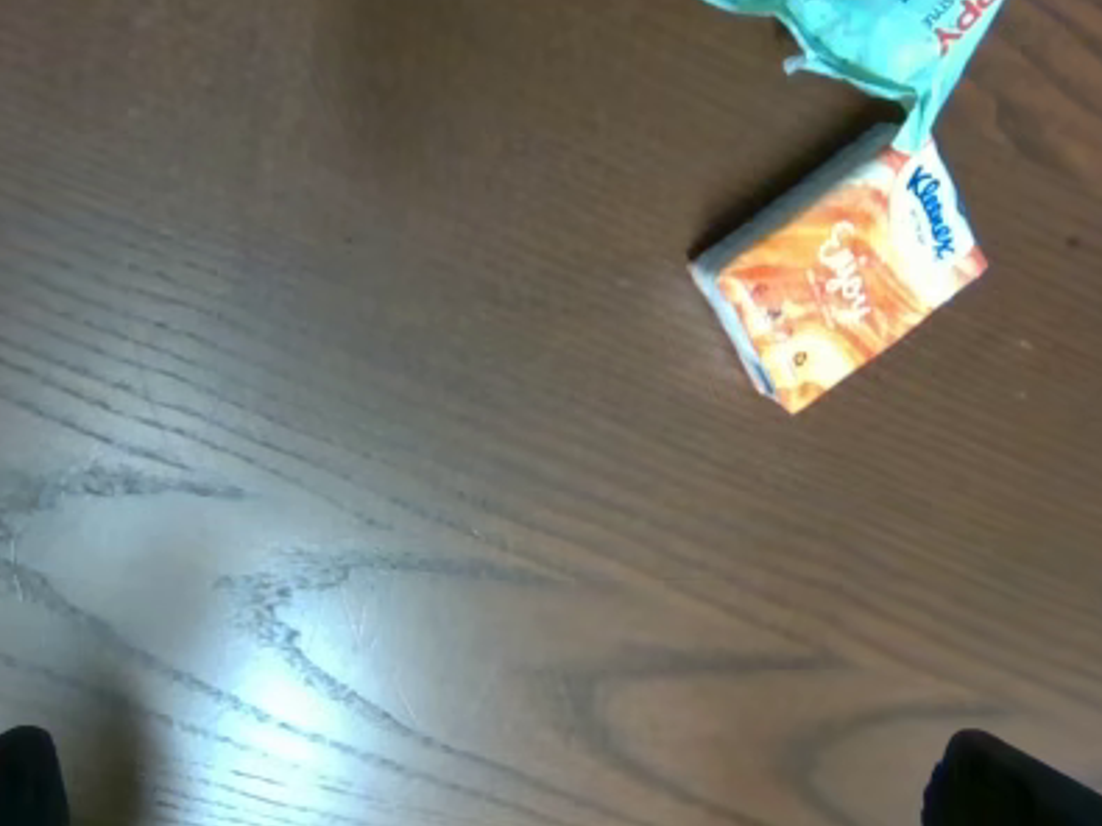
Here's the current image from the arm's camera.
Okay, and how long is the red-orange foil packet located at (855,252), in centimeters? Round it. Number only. 8
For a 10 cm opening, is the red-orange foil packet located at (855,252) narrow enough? Yes
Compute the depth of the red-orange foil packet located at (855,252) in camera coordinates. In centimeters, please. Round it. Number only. 26
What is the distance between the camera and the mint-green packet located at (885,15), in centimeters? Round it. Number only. 23
